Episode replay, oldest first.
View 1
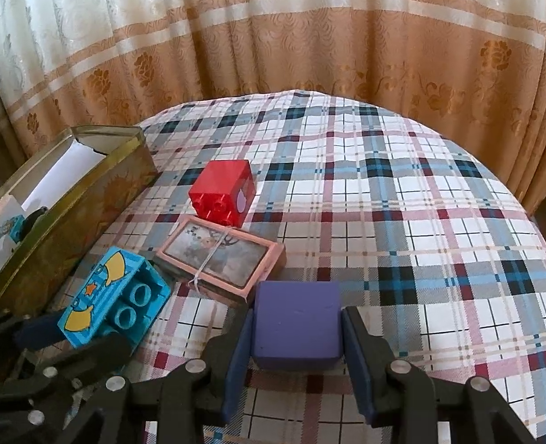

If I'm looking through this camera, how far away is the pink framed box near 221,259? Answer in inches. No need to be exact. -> 6 inches.
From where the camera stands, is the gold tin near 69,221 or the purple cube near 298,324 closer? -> The purple cube.
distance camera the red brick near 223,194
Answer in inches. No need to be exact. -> 7 inches.
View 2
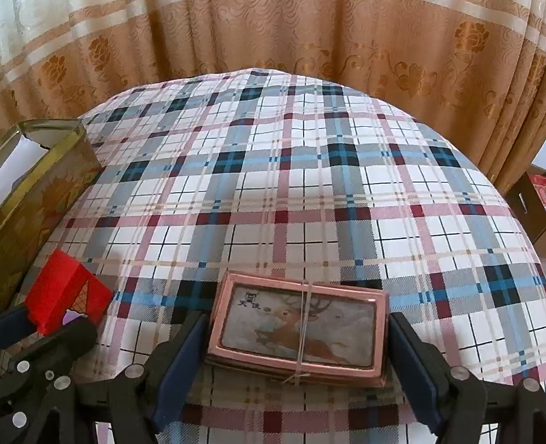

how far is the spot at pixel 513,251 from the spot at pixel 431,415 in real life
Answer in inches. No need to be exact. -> 5 inches.
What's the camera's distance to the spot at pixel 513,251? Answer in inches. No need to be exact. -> 5 inches.
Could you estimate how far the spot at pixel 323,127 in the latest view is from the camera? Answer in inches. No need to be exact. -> 8 inches.
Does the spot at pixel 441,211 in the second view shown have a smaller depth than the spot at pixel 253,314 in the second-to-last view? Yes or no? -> No.
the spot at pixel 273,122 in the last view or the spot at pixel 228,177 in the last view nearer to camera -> The spot at pixel 228,177 in the last view.
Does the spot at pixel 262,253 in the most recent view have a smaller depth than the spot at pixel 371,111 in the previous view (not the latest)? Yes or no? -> Yes.
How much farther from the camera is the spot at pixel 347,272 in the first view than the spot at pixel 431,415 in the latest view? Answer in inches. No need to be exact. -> 4 inches.
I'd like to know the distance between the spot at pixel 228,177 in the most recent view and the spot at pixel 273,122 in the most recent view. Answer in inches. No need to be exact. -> 3 inches.
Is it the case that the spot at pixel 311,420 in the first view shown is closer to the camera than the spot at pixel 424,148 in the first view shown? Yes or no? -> Yes.
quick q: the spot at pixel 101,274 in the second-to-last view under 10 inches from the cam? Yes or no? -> Yes.
